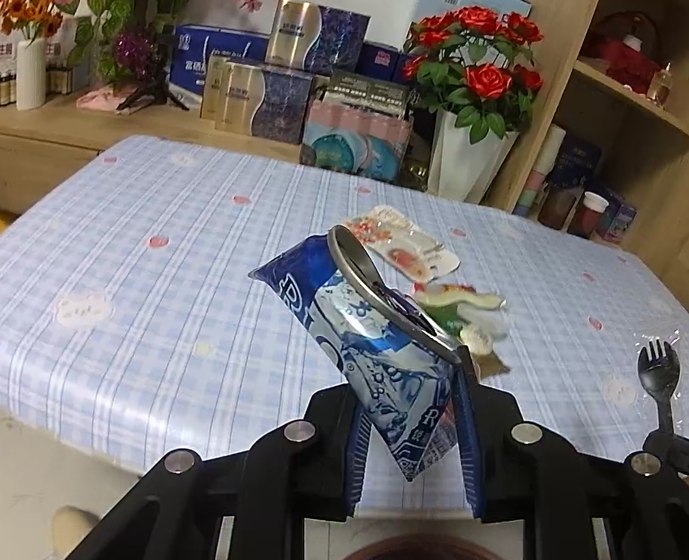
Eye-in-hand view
So how far away from us is the surface at (648, 466) in this picture? Tell me briefly.
Answer:
Around 2.2 inches.
So how far away from us is the surface at (643, 91) in this picture? Tell me briefly.
Answer:
Around 27.9 inches.
So how far away from us is the surface at (208, 415) in this picture? Tell me briefly.
Answer:
Around 11.6 inches.
